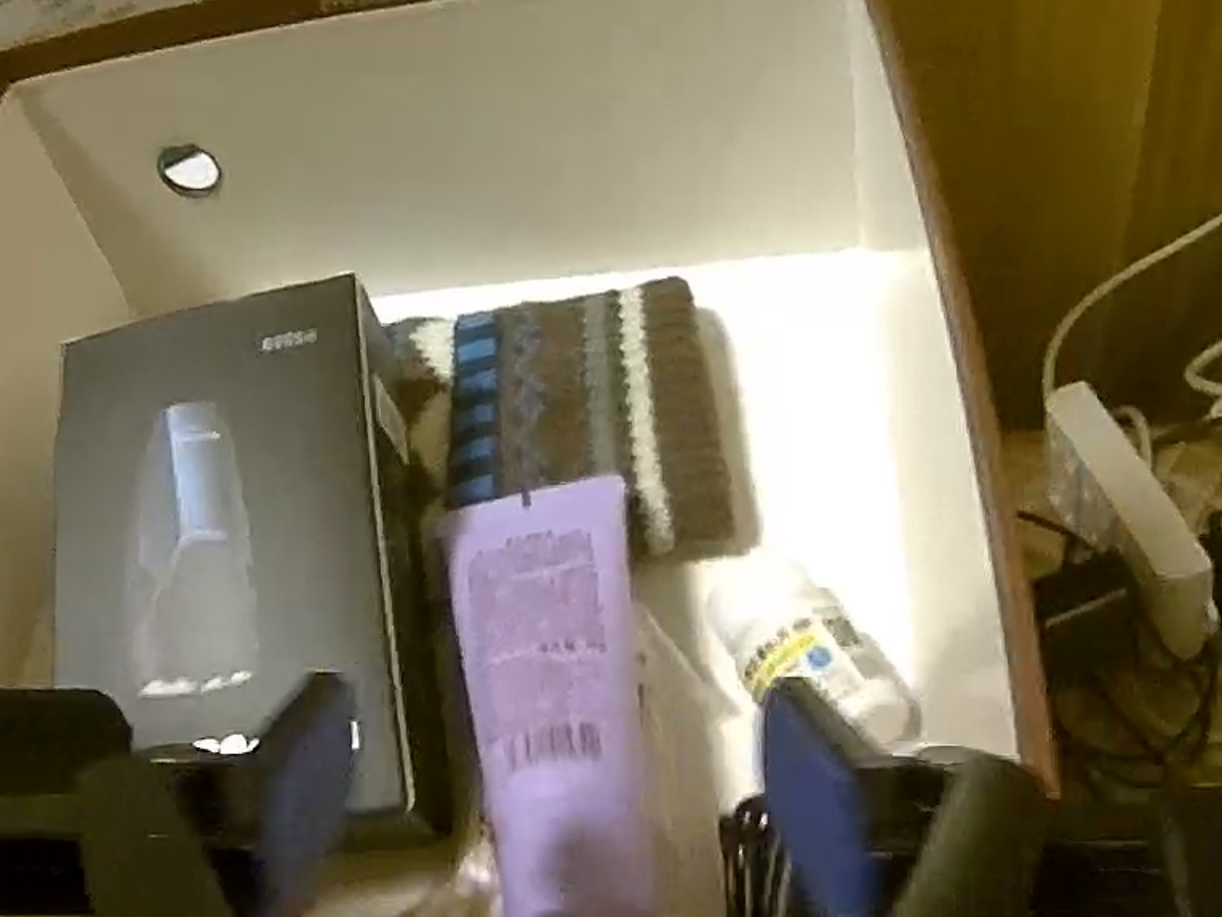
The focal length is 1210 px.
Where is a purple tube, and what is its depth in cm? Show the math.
Location: (554, 685)
Opposite edges: (469, 721), (640, 707)
Size in pixels = √((640 − 469)² + (721 − 707)²) = 172 px
Physical size ≈ 3.4 cm
Distance from the camera = focal length × physical size / size in pixels = 1210 × 3.4 / 172 = 23.9 cm
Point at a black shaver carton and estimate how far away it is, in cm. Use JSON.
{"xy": [226, 525], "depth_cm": 25.2}
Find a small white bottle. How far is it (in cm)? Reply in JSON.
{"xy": [810, 645], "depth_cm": 24.5}
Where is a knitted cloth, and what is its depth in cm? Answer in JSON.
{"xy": [610, 397], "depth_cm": 30.7}
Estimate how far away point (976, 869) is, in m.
0.076
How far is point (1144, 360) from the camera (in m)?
0.713
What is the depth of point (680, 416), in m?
0.302
